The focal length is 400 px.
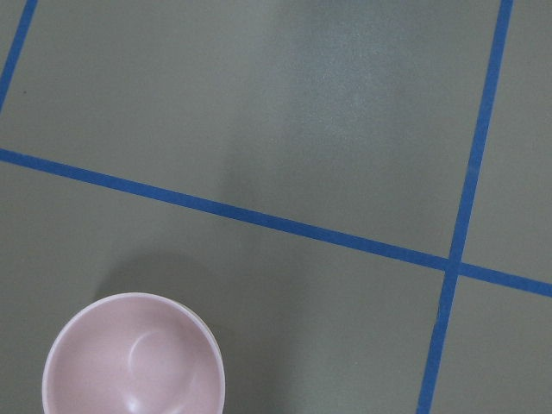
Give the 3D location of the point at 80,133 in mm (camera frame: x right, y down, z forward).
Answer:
(-166, -61, 337)

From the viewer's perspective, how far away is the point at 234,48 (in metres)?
0.340

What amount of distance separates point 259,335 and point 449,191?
0.628ft

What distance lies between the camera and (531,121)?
0.324 metres

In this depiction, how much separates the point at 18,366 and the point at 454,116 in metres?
0.409

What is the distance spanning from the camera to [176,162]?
1.088 feet

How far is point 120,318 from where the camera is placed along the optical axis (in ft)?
0.962

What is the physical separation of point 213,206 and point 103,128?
0.379 feet

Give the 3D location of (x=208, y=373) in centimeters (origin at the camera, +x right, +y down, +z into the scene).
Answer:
(-4.8, 12.0, 28.4)

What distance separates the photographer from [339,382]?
309mm

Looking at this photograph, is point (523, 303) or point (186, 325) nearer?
point (186, 325)

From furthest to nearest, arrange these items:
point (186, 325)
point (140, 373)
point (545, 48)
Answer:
point (545, 48), point (140, 373), point (186, 325)

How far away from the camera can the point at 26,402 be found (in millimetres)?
316

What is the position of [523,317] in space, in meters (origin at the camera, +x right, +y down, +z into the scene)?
(0.193, 0.087, 0.308)

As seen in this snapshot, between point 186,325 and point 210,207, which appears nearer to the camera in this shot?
point 186,325

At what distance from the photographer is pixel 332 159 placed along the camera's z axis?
32.7cm

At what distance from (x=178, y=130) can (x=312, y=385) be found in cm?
23.3

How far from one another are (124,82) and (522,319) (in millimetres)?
376

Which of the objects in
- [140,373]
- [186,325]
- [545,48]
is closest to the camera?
[186,325]

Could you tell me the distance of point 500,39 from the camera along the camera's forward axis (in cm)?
33.2

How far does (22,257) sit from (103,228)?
2.78 inches

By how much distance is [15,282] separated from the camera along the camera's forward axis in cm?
32.6
